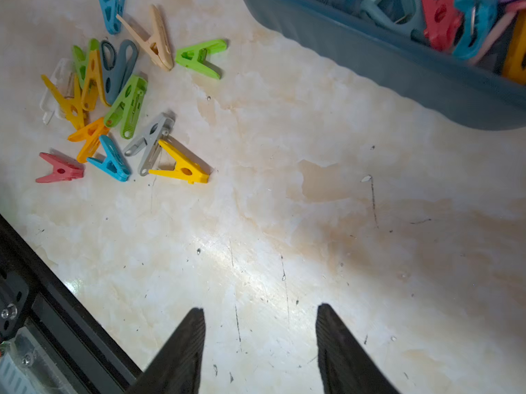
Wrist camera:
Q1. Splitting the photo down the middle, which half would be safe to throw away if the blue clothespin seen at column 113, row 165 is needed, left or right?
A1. Right.

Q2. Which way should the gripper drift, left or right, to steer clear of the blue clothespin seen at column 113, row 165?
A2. Right.

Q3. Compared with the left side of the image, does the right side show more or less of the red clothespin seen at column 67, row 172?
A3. Less.

